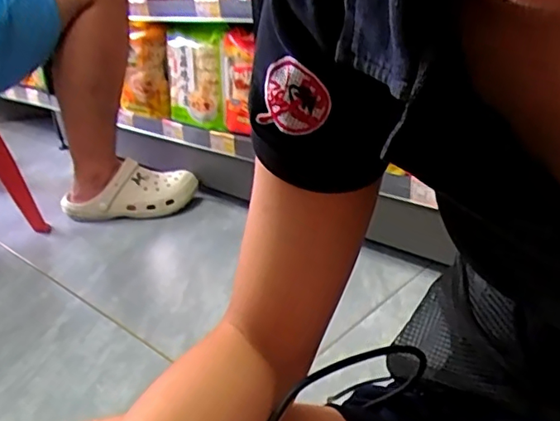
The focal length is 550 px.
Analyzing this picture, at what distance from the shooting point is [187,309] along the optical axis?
0.875 metres

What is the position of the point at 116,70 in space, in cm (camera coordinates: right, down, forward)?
(-35.3, -30.2, 118.5)

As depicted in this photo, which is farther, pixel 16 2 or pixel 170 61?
pixel 170 61

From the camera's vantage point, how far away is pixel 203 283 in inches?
36.94

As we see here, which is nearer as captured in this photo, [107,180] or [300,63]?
[300,63]

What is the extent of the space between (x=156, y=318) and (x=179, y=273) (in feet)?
0.417

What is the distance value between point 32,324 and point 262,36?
0.716 metres

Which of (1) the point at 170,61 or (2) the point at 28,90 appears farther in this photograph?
(2) the point at 28,90

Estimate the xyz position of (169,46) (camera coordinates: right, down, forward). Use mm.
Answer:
(-262, -389, 1313)

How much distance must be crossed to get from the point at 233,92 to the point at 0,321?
0.644m

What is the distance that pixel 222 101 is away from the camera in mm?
1243

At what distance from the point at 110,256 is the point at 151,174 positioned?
0.265 m

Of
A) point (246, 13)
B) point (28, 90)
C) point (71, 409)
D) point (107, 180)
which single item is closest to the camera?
point (71, 409)

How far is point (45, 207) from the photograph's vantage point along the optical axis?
1.296 m

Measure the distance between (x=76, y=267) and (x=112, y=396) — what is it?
400 millimetres

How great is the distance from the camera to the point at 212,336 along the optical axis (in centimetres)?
35.9

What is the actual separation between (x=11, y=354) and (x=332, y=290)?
61.9 centimetres

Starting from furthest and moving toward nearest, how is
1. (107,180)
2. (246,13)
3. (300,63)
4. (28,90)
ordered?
(28,90)
(107,180)
(246,13)
(300,63)

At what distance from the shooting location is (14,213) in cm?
127.2

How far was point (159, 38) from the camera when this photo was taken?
54.65 inches

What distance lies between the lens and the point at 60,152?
77.80 inches

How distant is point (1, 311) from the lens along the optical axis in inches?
34.72

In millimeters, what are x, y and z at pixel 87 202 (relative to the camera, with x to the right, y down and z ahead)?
(-426, -17, 1211)
